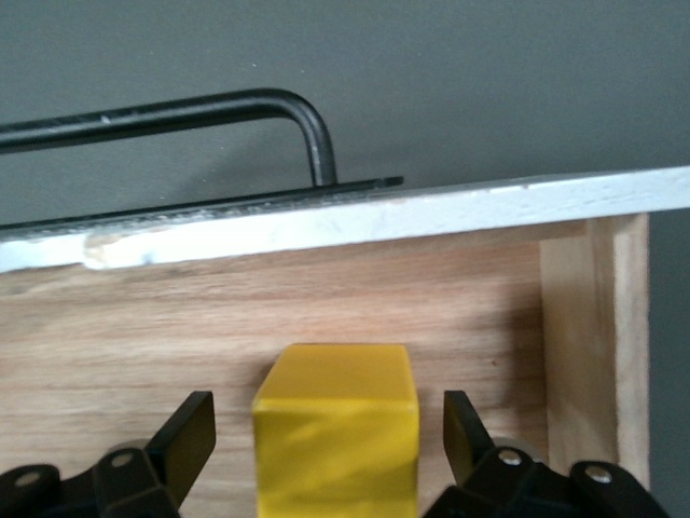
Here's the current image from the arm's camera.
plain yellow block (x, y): column 335, row 432
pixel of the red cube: Not in frame
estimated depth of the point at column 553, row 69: 251 millimetres
